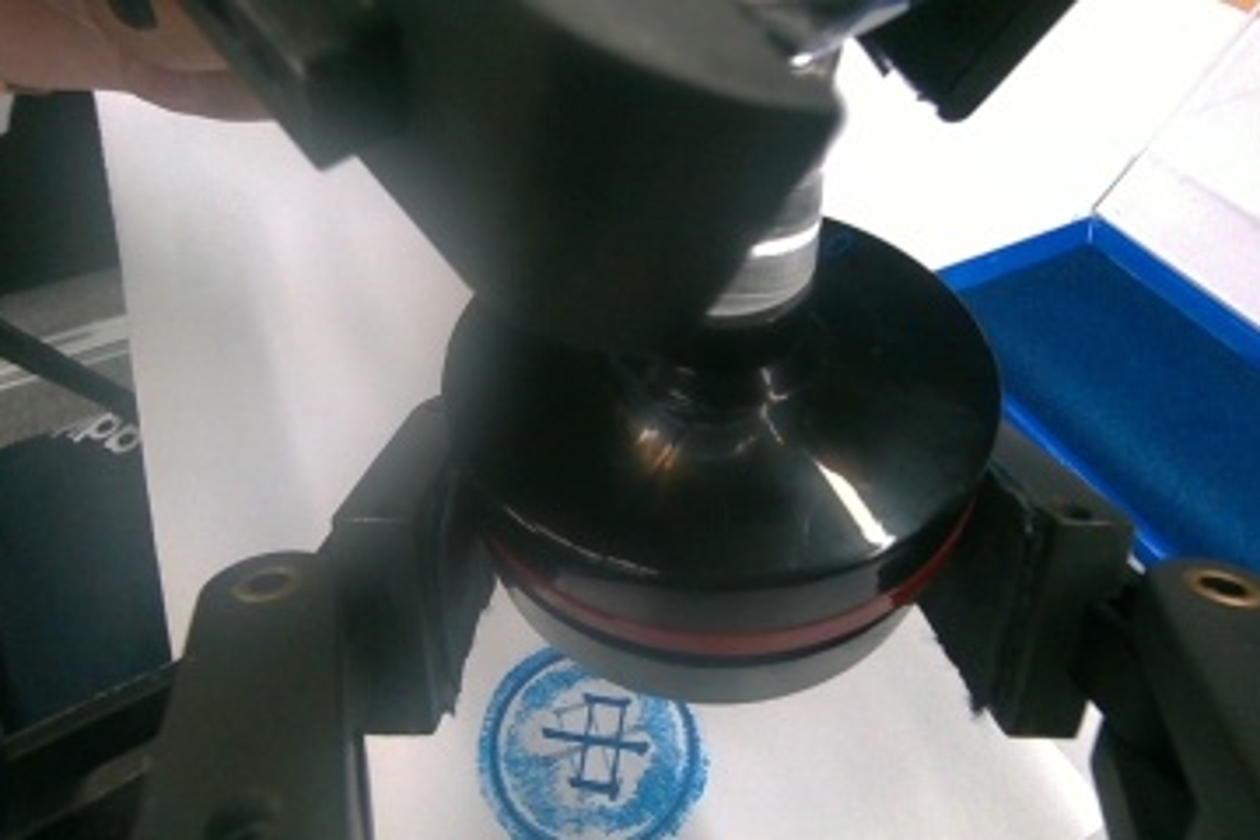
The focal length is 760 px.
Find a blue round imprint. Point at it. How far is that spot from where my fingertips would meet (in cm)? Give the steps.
Where the fingertips would meet: pixel (692, 464), depth ≈ 11.2 cm
Blue round imprint: pixel (589, 747), depth ≈ 14.8 cm
Forward = object depth - fingertip depth = 14.8 - 11.2 = 3.6 cm
Right of the fingertips ≈ -1.7 cm
Down from the fingertips ≈ 5.7 cm
Straight-line distance = √(forward² + right² + down²) = √(3.6² + (-1.7)² + 5.7²) = 7.0 cm
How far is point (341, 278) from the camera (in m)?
0.233
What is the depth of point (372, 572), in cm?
6.9
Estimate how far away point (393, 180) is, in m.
0.045
